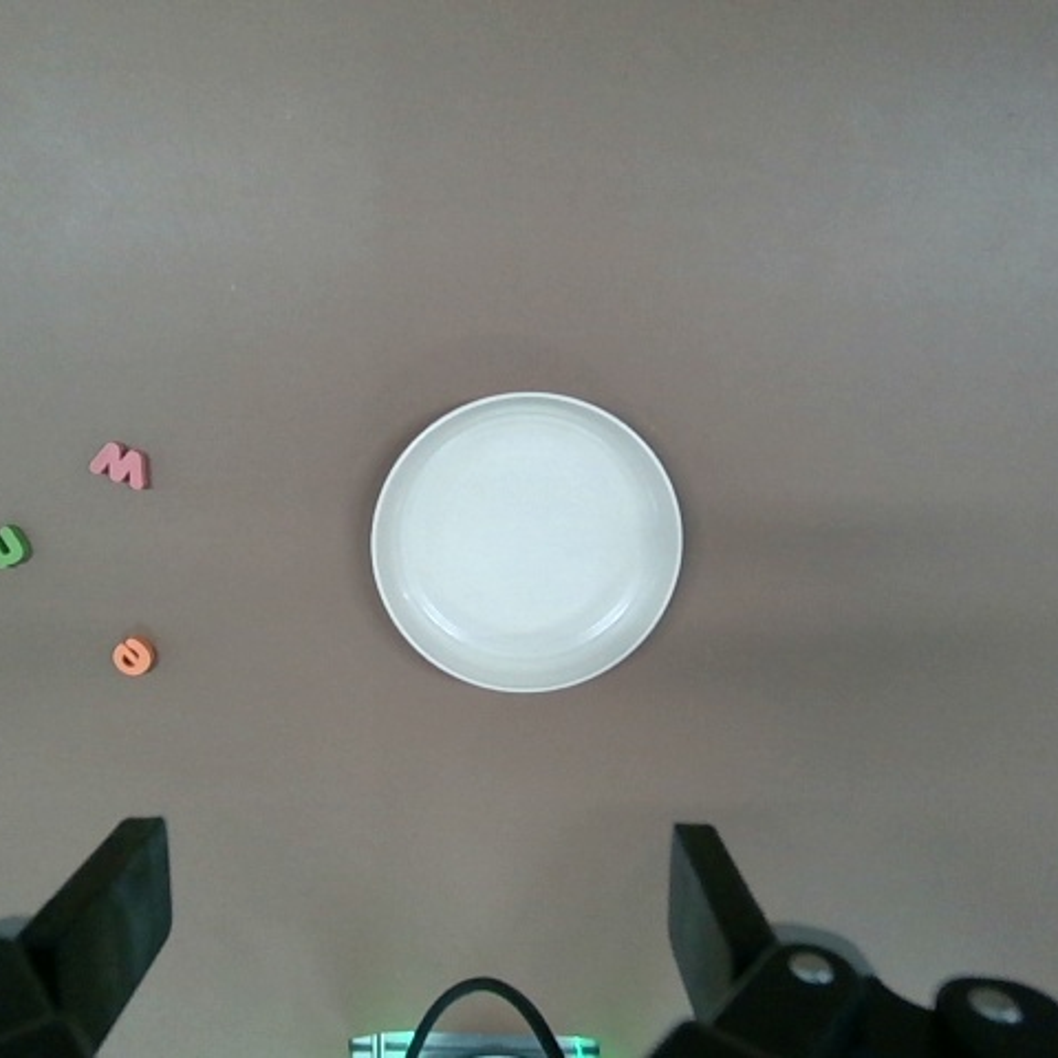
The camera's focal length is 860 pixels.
Would a 400 mm slot accommodate the beige plate widthwise? (Y/N)
Answer: Y
Estimate the distance from the camera to the beige plate. No need to be exact. Use a full sentence.
Answer: The distance between the lens and the beige plate is 564 mm.
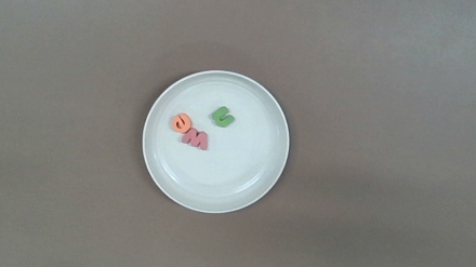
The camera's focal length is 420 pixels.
Estimate the distance from the camera to the beige plate. No need to be exact. Use a full sentence.
Answer: The distance between the lens and the beige plate is 598 mm.
